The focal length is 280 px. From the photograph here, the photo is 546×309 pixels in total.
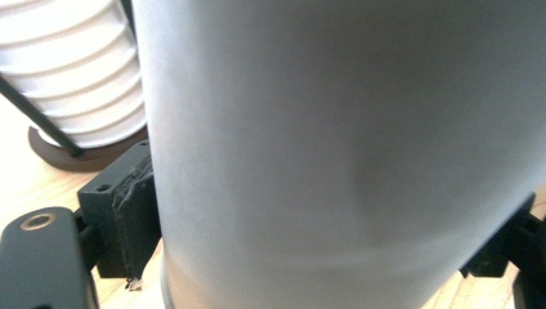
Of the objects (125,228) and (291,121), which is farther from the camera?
(125,228)

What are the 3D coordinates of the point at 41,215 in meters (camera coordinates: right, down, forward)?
(-0.056, 0.015, 0.067)

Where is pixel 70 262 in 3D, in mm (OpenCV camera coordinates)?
(-40, 21, 55)

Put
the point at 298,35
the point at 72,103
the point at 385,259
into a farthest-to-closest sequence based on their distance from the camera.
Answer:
1. the point at 72,103
2. the point at 385,259
3. the point at 298,35

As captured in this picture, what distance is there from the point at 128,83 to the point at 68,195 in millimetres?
80

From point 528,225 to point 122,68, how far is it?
192 mm

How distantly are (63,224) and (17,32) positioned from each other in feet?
0.366

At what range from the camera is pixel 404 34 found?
0.040 metres

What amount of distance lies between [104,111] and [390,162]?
17.2 centimetres

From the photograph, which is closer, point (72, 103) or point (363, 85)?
point (363, 85)

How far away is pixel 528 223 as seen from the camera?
0.236 feet

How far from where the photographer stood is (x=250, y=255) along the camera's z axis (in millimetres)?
62

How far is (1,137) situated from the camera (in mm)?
209

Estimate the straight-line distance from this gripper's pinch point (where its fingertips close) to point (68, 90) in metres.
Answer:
0.125

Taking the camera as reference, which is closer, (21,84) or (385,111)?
(385,111)

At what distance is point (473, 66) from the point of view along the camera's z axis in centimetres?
4.2

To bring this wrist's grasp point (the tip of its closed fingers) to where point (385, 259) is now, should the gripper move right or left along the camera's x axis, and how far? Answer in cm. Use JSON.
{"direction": "right", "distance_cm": 2.0}

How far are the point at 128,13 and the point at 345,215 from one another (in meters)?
0.163

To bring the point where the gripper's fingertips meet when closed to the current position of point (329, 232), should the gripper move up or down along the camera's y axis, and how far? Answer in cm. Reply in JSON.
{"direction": "down", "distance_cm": 2.0}

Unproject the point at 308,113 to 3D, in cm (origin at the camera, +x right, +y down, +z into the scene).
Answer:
(0.6, -0.7, 4.5)

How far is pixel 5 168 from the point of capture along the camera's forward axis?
19.0 centimetres

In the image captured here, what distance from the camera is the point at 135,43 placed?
167mm

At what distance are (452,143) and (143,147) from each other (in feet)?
0.274

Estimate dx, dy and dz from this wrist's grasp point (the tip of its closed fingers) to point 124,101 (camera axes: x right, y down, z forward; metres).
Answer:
(-0.097, -0.029, 0.065)

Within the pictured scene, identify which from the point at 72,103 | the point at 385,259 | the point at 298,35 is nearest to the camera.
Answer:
the point at 298,35

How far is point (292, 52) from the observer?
4.1cm

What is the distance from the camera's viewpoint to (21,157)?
195mm
